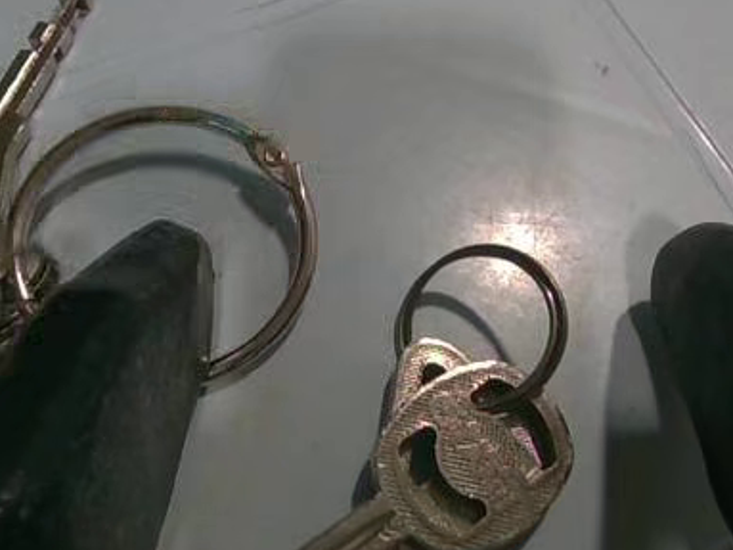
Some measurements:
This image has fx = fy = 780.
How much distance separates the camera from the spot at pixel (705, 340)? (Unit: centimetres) Roughly 9.2 centimetres from the viewpoint.
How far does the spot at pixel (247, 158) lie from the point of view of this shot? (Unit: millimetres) 115 millimetres.
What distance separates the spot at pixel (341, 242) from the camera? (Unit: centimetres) The depth is 10.9 centimetres.
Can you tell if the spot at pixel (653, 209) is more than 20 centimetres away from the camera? No.
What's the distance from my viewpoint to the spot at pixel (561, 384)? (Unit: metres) It's about 0.102 metres away.
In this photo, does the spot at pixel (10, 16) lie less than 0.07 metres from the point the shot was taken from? No.
